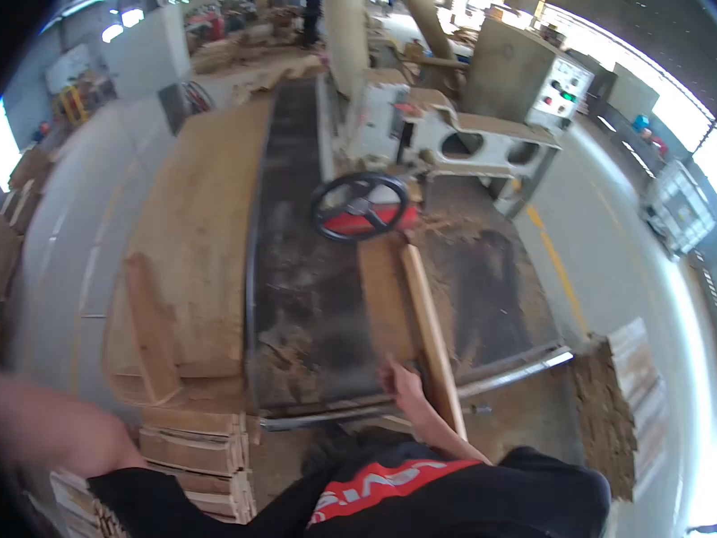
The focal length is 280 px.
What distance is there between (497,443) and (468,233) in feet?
4.157

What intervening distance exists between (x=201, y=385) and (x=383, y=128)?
0.768m

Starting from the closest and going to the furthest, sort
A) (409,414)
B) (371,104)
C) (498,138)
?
(409,414), (371,104), (498,138)

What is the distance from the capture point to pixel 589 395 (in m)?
0.945

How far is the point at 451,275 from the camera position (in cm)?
74.1

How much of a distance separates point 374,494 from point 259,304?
550 mm

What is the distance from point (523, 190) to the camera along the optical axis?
93.7cm

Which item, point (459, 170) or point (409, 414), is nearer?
point (409, 414)

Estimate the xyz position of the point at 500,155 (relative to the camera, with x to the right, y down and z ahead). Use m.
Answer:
(0.444, -0.369, 0.744)

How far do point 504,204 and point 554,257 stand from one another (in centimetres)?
155.4

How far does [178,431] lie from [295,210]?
0.995 metres

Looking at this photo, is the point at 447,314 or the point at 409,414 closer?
the point at 409,414

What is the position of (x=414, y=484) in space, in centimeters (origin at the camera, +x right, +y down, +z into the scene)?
(5.5, 22.8, 22.3)

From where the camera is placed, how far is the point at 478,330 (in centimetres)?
66.4

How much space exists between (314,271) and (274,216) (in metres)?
0.236

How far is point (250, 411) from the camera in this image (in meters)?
0.597

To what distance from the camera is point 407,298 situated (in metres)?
0.685

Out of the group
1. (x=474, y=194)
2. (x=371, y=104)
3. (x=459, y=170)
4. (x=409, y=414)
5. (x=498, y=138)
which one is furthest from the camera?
(x=474, y=194)

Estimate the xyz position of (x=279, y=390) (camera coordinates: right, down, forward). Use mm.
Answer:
(-190, 279, 584)

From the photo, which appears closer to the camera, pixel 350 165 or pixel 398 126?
pixel 398 126

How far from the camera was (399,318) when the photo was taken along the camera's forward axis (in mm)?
666

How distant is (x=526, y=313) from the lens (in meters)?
0.692

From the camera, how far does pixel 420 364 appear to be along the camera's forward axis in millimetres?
598
